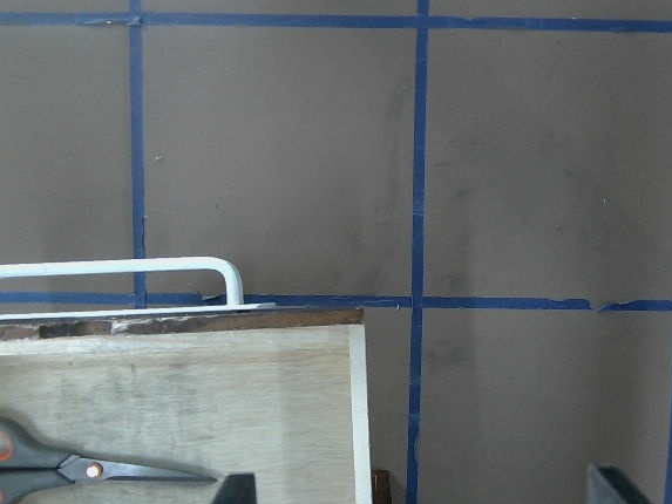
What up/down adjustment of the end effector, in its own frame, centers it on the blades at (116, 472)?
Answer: 0.088 metres down
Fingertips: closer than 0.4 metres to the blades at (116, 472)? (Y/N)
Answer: Y
